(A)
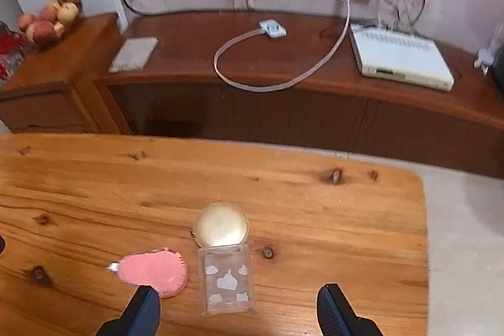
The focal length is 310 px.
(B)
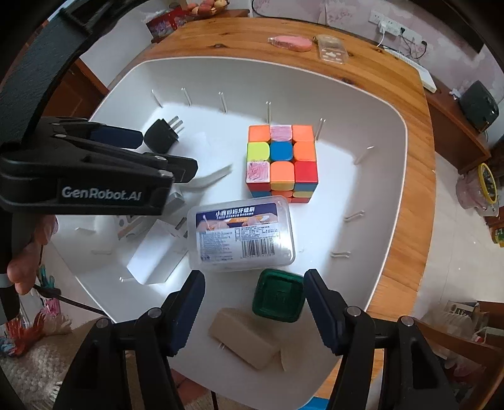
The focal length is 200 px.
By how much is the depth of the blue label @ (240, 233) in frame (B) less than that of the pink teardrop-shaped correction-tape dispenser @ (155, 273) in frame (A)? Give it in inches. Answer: 4.8in
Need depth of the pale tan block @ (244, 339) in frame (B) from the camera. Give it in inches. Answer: 5.0in
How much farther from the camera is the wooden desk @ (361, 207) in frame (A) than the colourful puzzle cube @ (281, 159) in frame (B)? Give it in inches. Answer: 6.6in
